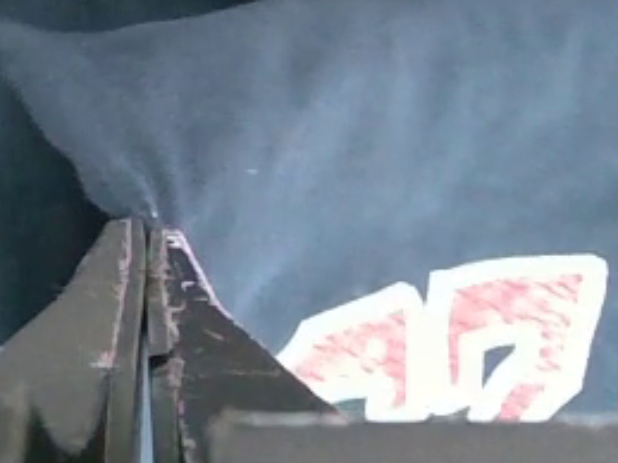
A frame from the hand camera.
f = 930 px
> What's the spatial distance between the surface at x=127, y=199 and the surface at x=392, y=247? [centimetres]
8
> How far is the surface at x=392, y=247 from me, looking through this camera? [centimetres]
23
> Give me the depth of the surface at x=509, y=192. [centimetres]
26
> The surface at x=127, y=199 is how far from the camera? [centimetres]
17
> Looking at this photo, what's the depth of the surface at x=199, y=127? [centimetres]
18
